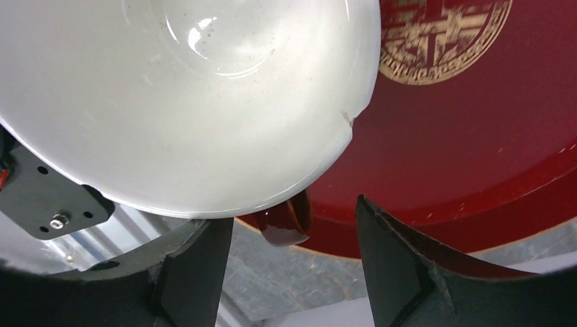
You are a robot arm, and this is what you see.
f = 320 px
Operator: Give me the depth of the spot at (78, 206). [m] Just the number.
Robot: 0.224
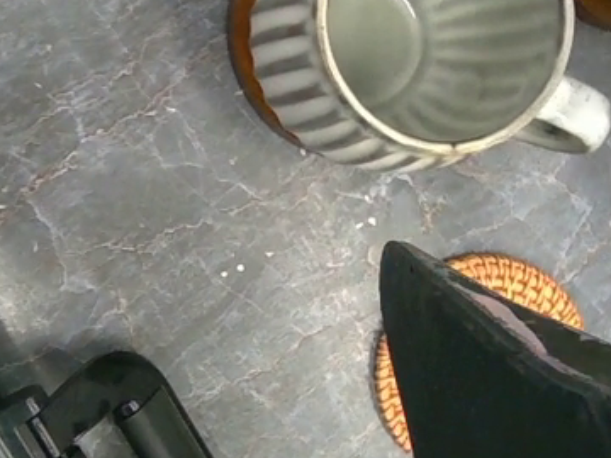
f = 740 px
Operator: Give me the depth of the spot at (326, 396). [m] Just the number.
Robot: 0.331
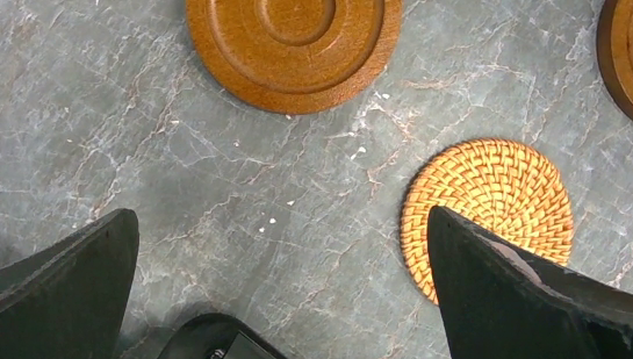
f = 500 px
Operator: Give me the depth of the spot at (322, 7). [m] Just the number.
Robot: 0.254
